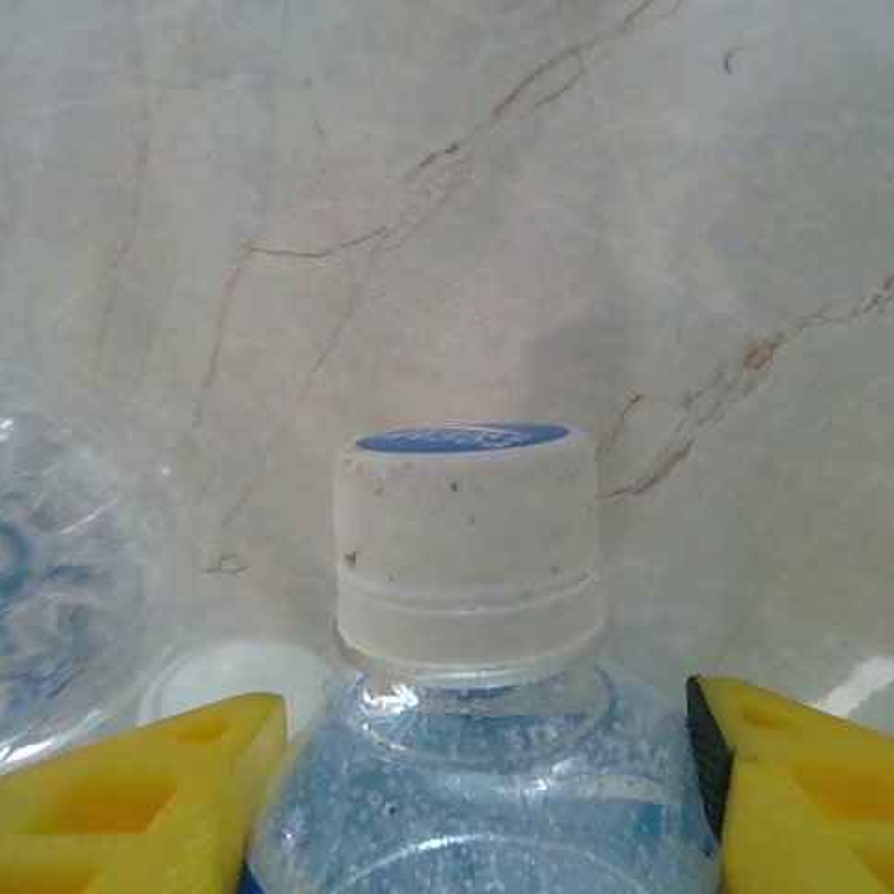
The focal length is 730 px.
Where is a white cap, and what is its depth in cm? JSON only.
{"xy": [464, 522], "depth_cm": 7.3}
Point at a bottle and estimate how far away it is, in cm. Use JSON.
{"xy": [481, 758], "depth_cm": 7.4}
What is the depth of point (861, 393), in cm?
9.2
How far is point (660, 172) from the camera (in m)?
0.093
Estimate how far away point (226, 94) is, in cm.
11.6
